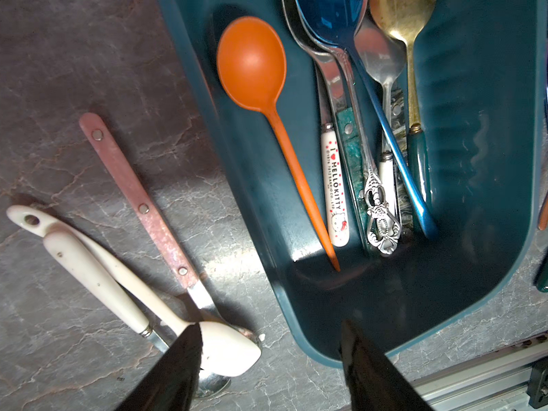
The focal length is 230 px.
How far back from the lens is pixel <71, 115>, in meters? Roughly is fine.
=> ~0.13 m.
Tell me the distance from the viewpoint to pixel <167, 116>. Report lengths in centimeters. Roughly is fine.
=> ~14 cm.
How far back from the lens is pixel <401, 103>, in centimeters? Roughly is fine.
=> ~16 cm.
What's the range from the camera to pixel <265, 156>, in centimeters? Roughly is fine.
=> ~16 cm.
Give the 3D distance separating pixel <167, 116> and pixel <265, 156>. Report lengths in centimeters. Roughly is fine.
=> ~7 cm.
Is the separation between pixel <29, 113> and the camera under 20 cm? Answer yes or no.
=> Yes.
